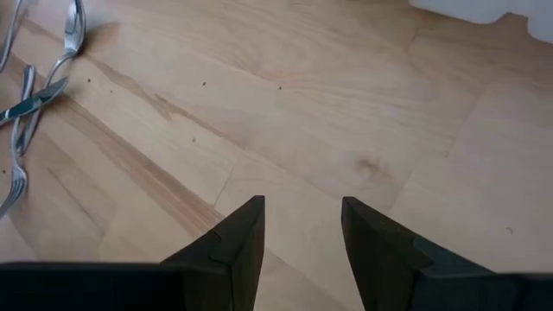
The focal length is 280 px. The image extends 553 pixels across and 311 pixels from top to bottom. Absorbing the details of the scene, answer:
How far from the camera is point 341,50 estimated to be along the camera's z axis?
0.576 ft

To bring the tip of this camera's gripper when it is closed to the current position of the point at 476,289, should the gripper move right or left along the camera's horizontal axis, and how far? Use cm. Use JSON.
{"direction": "right", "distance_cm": 2.1}

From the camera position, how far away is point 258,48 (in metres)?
0.201

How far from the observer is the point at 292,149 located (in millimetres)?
177

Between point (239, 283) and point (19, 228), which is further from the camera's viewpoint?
point (19, 228)

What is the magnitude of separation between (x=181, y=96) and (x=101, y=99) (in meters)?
0.099

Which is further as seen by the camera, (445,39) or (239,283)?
(445,39)

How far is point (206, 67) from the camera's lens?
21.7 cm

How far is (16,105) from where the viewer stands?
0.987 feet

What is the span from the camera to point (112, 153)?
0.242 meters

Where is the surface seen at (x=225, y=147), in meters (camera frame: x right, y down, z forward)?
(-0.037, -0.007, 0.197)

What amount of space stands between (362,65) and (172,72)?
15.3cm

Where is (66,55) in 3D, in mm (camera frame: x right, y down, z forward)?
(-220, -105, 288)

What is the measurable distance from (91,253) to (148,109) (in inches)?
5.08

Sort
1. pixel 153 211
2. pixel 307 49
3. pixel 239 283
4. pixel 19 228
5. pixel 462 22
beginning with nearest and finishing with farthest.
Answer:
pixel 239 283 < pixel 462 22 < pixel 307 49 < pixel 153 211 < pixel 19 228

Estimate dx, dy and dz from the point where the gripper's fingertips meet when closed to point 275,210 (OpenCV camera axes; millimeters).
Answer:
(-12, 14, 64)

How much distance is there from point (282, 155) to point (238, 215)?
3.83 inches

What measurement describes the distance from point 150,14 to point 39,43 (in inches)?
7.15

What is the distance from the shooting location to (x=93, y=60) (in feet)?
0.915

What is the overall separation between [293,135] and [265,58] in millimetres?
62

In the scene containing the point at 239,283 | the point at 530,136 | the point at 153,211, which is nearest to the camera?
the point at 239,283

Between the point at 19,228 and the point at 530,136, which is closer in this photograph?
the point at 530,136

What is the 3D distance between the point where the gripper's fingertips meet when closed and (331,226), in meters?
0.057

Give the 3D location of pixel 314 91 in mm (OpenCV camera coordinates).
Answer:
(23, -42, 178)

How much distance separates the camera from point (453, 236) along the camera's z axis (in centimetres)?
13.5

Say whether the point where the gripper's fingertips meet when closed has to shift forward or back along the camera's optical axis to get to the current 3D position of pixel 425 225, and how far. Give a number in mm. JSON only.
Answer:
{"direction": "forward", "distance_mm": 31}

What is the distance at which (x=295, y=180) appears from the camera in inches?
6.77
